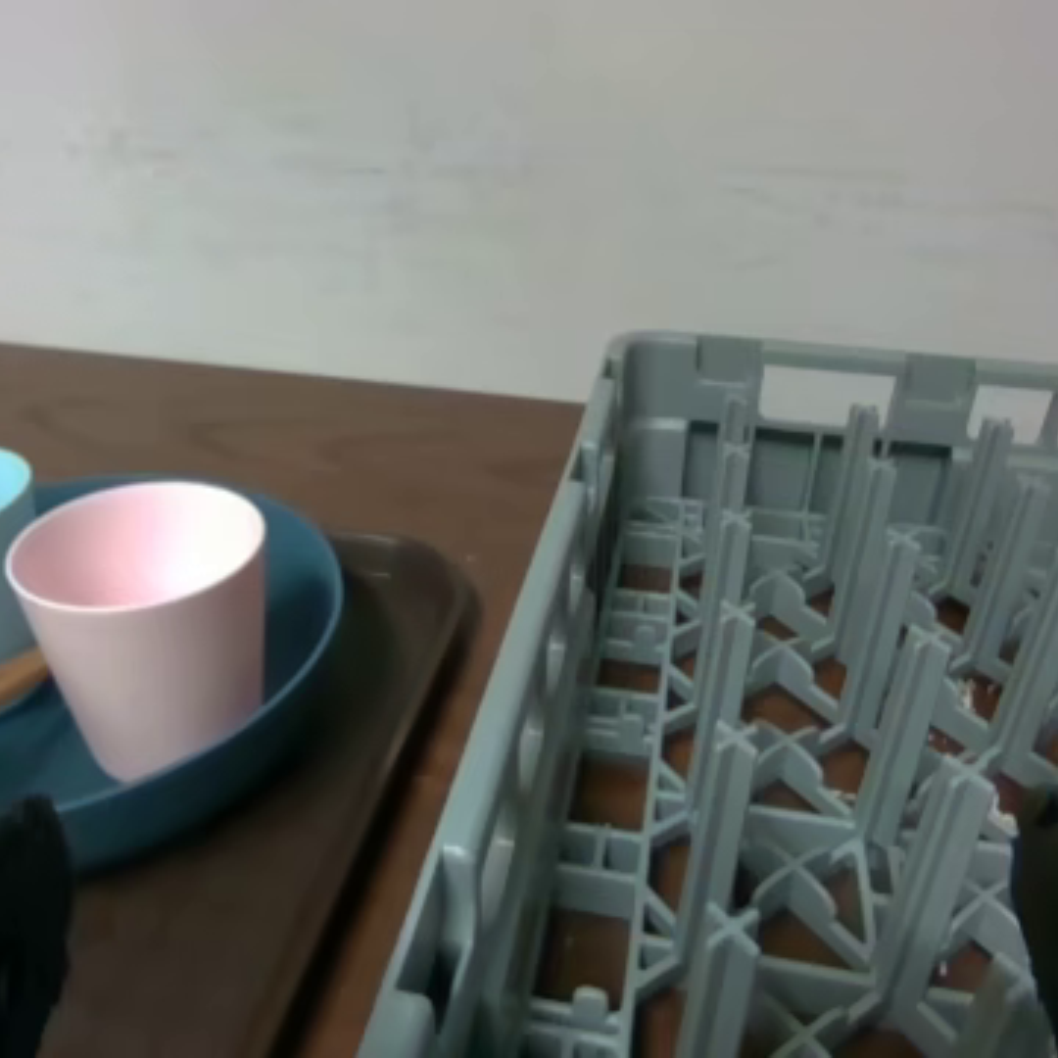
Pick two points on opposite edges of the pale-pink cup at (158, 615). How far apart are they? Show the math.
Physical size ≈ 6.7 cm
Edge pixels: (52, 665), (262, 567)
Apparent size = √((262 − 52)² + (665 − 567)²) = 232 px
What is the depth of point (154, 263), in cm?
64.8
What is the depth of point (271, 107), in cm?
58.3
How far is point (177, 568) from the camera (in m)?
0.328
